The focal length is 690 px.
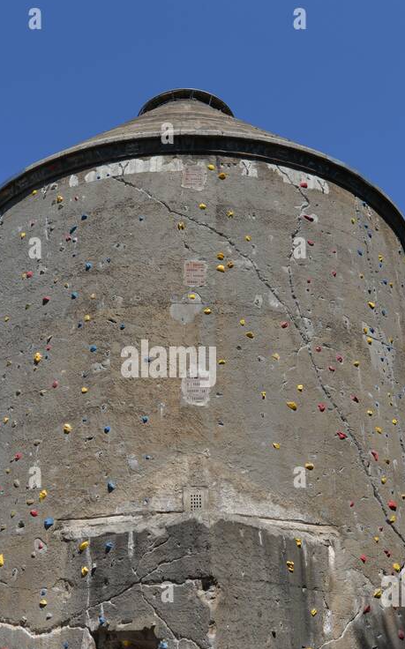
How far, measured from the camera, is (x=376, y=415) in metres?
8.34

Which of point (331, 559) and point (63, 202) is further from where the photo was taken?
point (63, 202)

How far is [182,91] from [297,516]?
8.01 metres

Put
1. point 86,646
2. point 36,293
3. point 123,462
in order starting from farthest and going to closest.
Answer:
point 36,293
point 123,462
point 86,646

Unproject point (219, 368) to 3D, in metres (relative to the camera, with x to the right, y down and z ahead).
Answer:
(0.18, 0.49, 7.61)

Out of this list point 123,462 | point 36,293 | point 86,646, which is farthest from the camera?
point 36,293

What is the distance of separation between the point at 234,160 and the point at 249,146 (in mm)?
280

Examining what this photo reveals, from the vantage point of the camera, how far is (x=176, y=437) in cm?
725

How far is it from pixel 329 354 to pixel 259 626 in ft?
11.4

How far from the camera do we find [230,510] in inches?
271

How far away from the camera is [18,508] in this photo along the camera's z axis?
735 cm

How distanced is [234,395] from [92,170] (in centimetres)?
368

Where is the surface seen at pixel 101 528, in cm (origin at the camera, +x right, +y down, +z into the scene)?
(-103, 207, 676)

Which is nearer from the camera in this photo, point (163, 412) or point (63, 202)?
point (163, 412)

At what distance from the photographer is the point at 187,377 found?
7.59 m

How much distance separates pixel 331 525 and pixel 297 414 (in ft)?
4.11

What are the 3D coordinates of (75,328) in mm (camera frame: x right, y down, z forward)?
(-1506, 52, 8102)

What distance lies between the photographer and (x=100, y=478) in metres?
7.15

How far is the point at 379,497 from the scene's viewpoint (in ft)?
25.6

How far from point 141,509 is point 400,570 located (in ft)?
10.0

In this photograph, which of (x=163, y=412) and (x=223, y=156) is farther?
(x=223, y=156)

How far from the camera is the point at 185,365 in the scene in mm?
7647

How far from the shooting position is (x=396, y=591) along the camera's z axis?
7374mm
